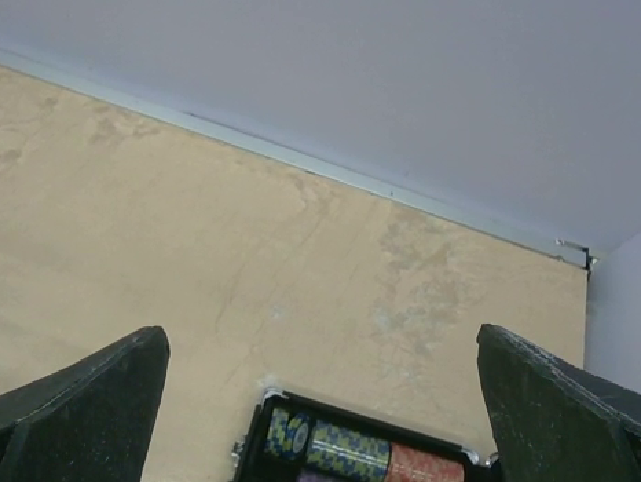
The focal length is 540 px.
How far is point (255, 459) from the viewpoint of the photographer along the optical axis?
0.44 metres

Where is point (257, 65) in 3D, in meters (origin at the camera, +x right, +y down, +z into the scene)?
(-0.066, -0.183, 0.579)

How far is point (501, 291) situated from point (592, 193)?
0.478ft

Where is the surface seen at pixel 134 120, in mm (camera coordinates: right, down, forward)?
(-213, -137, 629)

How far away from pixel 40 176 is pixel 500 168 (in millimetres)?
495

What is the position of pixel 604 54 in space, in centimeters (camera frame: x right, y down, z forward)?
(24.1, -15.8, 46.3)

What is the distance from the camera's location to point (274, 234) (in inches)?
23.22

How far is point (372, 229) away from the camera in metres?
0.62

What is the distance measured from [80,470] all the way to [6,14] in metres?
0.67

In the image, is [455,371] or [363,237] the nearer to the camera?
[455,371]

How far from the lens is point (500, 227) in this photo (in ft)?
2.13

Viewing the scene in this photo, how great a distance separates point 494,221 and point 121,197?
1.406ft

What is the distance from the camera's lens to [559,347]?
0.58 metres

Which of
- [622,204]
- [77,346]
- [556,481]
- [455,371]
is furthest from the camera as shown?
[622,204]

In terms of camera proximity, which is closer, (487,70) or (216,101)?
(487,70)

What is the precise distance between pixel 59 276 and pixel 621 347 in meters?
0.58

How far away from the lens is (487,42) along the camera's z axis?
485 millimetres

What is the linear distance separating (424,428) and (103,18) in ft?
1.76

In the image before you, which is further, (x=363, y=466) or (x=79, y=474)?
(x=363, y=466)

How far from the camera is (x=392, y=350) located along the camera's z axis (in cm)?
54.9

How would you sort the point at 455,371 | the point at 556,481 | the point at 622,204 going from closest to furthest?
the point at 556,481
the point at 455,371
the point at 622,204

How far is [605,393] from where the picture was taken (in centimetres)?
9.0

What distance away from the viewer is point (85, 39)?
0.61 meters
